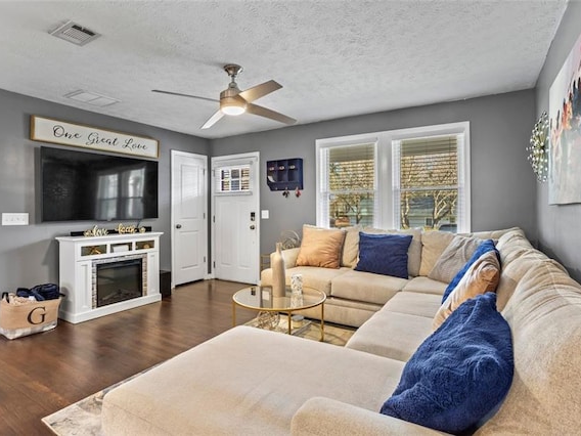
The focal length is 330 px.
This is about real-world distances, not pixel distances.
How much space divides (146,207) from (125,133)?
103 centimetres

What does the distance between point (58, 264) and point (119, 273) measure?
629 millimetres

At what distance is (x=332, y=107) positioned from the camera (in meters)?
4.03

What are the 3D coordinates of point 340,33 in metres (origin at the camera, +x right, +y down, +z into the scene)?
(0.35, -1.30, 2.31)

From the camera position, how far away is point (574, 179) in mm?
1667

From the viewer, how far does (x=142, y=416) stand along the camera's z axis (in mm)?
1207

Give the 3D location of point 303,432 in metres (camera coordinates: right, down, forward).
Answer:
(0.04, 0.58, 0.90)

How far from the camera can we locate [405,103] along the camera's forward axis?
3851mm

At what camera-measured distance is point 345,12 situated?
207cm

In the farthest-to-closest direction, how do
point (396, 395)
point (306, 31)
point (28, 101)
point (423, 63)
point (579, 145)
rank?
point (28, 101), point (423, 63), point (306, 31), point (579, 145), point (396, 395)

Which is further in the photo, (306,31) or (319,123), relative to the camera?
(319,123)

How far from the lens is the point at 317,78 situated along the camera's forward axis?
3.11 m

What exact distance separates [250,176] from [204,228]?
4.09 feet

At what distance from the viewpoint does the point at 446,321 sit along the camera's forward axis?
1.26 meters

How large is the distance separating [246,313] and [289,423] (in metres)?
2.76

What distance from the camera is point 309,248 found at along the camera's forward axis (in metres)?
4.00

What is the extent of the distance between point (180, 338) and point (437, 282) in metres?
2.46

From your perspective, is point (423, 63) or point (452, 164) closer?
point (423, 63)

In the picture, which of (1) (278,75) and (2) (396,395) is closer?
(2) (396,395)

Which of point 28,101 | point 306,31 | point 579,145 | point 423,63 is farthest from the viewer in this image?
point 28,101

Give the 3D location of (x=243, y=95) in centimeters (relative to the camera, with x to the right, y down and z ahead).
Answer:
(-37, -99, 268)

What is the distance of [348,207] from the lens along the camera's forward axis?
177 inches

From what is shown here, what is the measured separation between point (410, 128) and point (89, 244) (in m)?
3.97
